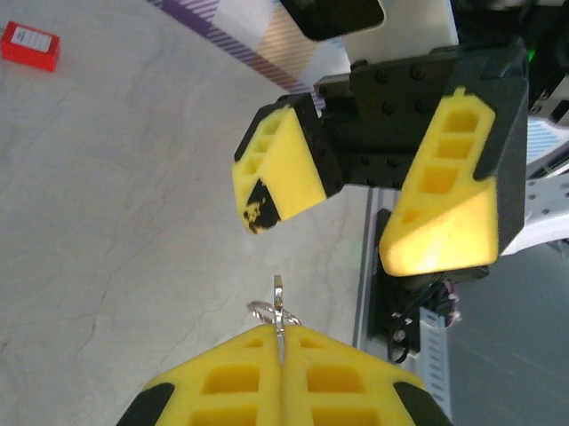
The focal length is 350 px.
- I want to know how far the spot at pixel x=85, y=176 is from the camera. (Unit: centimetres)
- 33.0 cm
- Give me the range from the camera to the spot at pixel x=244, y=324. (Unit: centimetres)
- 32.7 cm
- Looking at this photo, what's the depth of the spot at pixel x=447, y=309, in centimetres?
- 47.1 cm
- The spot at pixel x=498, y=17 is how far from the camera, in centimetres?
- 18.1 cm
- Checking: how far is the spot at pixel x=196, y=237 from my camera right now, in centimetres?
- 35.2 cm
- Say the depth of the spot at pixel x=140, y=85. (Unit: centimetres)
- 42.6 cm
